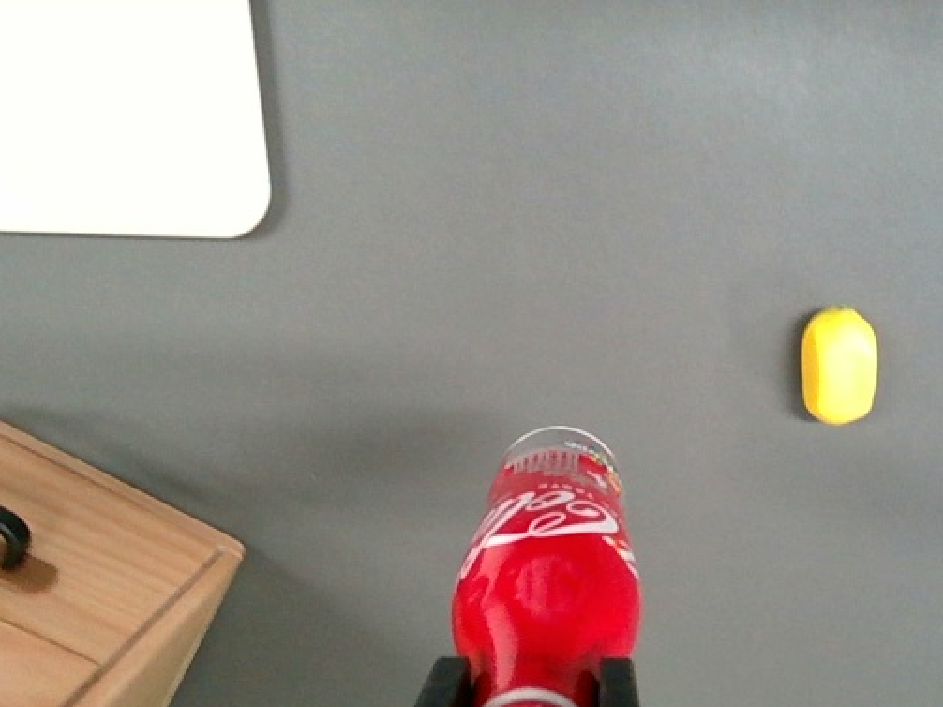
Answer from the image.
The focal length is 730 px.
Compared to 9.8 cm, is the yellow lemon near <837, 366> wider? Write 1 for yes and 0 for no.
0
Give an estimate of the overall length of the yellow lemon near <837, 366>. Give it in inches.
It's about 3.2 in long.
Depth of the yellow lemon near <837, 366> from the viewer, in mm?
I'd estimate 482 mm.
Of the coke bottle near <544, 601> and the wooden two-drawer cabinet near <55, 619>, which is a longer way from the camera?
My answer is the wooden two-drawer cabinet.
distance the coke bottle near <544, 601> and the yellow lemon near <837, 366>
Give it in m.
It's about 0.377 m.
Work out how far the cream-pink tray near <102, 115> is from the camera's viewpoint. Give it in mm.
The cream-pink tray near <102, 115> sits about 462 mm away.
